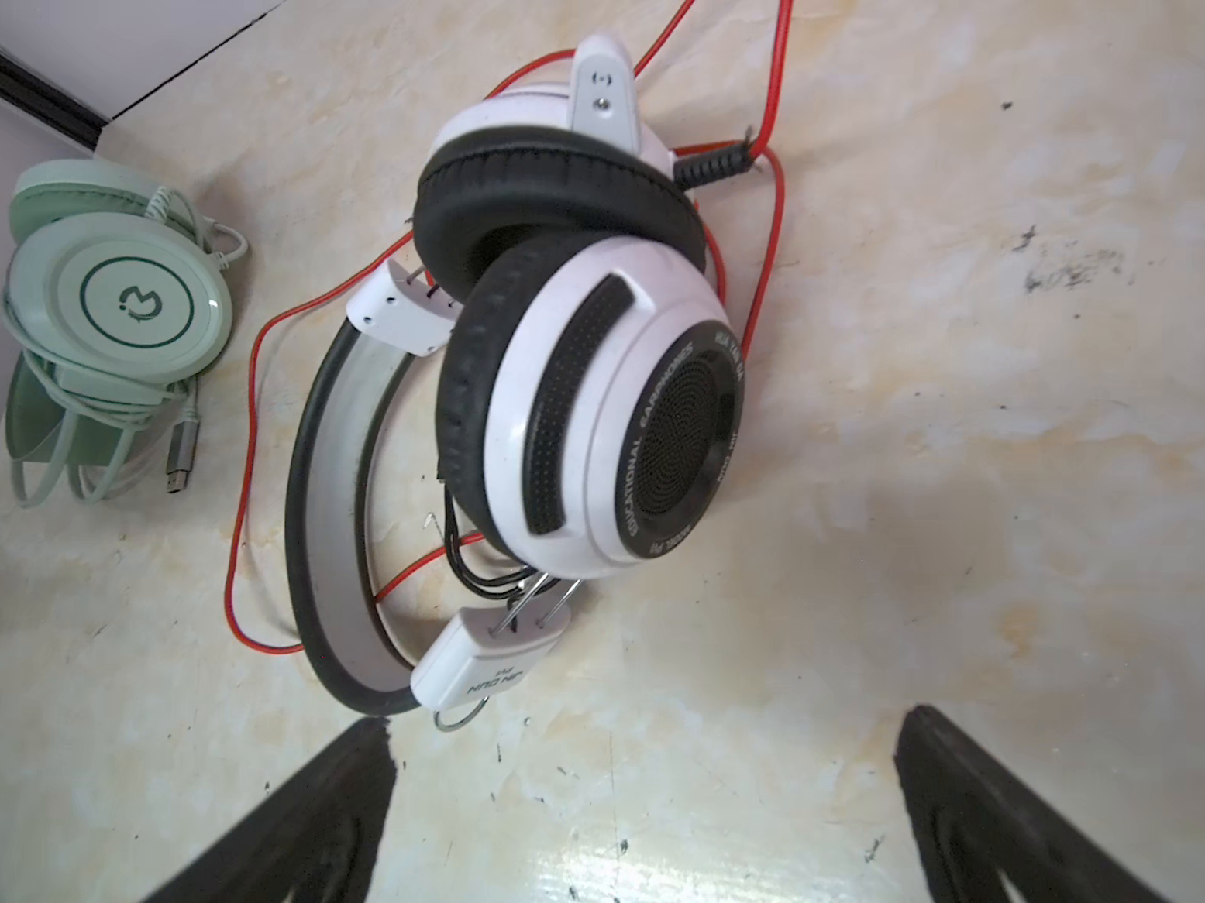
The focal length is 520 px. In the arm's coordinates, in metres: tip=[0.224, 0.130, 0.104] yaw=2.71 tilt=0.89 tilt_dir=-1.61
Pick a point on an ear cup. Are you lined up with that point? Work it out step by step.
Ear cup: pixel (513, 182)
Where the gripper would land if lowered straight down: (759, 689)
Offset right in the image ≈ -0.036 m
Offset up in the image ≈ 0.129 m
Image right, in the arm's axes = (cos(yaw), sin(yaw)) = (cos(2.71), sin(2.71)) = (-0.908, 0.418)
Image up, in the arm's axes = (-sin(yaw), cos(yaw)) = (-0.418, -0.908)
Move = offset right × image right + offset up × image up = -0.036 × (-0.908, 0.418) + 0.129 × (-0.418, -0.908) = (-0.021, -0.132) m
Target = tip + move = (0.224, 0.130) + (-0.021, -0.132) = (0.203, -0.002) m
Length of the move = √((-0.021)² + (-0.132)²) = 0.134 m
Lined up (within 0.02 m)? 0.134 ≥ 0.02, so no
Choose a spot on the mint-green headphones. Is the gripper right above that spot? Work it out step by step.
Mint-green headphones: pixel (115, 292)
Where the gripper would land if lowered straight down: (759, 689)
Offset right in the image ≈ -0.356 m
Offset up in the image ≈ 0.200 m
Image right, in the arm's axes = (cos(yaw), sin(yaw)) = (cos(2.71), sin(2.71)) = (-0.908, 0.418)
Image up, in the arm's axes = (-sin(yaw), cos(yaw)) = (-0.418, -0.908)
Move = offset right × image right + offset up × image up = -0.356 × (-0.908, 0.418) + 0.200 × (-0.418, -0.908) = (0.240, -0.330) m
Target = tip + move = (0.224, 0.130) + (0.240, -0.330) = (0.464, -0.200) m
Length of the move = √(0.240² + (-0.330)²) = 0.408 m
Lined up (within 0.02 m)? 0.408 ≥ 0.02, so no
